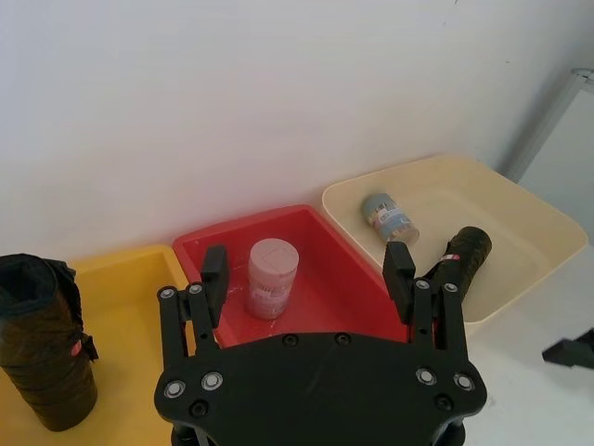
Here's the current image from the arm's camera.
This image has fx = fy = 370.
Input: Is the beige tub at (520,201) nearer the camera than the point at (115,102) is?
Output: Nope.
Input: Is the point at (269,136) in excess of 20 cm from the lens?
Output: Yep.
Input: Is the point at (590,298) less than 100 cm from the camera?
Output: Yep.
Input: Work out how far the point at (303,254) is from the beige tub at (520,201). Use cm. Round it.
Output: 39 cm.
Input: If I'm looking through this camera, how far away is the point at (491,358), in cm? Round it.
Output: 45 cm.
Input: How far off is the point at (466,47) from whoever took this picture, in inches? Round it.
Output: 21 in.
